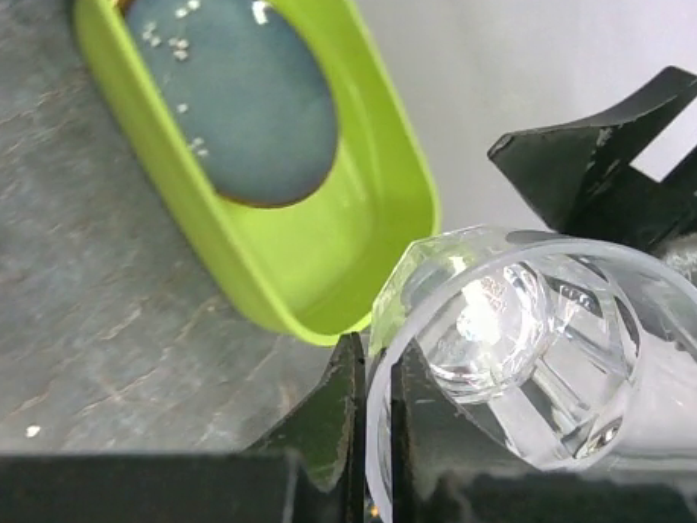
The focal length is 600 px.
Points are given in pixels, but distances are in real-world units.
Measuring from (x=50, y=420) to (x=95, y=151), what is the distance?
0.192m

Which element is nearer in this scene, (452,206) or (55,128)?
(55,128)

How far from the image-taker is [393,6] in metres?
0.673

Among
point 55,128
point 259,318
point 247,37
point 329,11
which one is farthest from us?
point 329,11

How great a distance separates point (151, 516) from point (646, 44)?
0.641 metres

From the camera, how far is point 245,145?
524 millimetres

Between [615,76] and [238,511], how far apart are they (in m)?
0.646

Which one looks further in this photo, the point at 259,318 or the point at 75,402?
the point at 259,318

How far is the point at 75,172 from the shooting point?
0.435 metres

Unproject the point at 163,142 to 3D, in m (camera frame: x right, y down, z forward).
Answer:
(-0.126, -0.082, 0.419)

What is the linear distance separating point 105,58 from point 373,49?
0.904ft

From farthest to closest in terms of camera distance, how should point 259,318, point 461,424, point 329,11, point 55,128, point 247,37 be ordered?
1. point 329,11
2. point 247,37
3. point 259,318
4. point 55,128
5. point 461,424

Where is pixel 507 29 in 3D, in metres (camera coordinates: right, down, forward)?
(0.167, -0.244, 0.619)

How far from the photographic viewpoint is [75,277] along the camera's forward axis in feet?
1.380

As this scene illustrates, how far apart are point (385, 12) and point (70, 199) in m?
0.421

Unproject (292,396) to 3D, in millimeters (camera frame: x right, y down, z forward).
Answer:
(-50, 122, 543)

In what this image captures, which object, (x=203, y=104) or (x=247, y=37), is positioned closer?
(x=203, y=104)

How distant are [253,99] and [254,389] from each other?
0.257 meters

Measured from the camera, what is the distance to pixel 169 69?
0.490 metres

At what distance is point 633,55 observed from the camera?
0.565m

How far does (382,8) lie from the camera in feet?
2.231

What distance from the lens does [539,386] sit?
0.183 meters

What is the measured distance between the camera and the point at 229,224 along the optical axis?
430 mm
